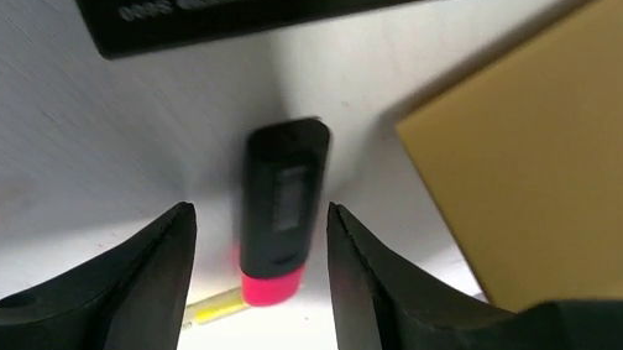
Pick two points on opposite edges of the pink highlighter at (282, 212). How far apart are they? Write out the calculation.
True size ~ 2.4 cm
Opposite edges: (243, 208), (315, 216)
Size in the image = sqrt((315 - 243)**2 + (216 - 208)**2) = 72 px
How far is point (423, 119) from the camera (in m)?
0.14
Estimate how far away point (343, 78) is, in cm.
12.6
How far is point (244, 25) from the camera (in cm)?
8.4
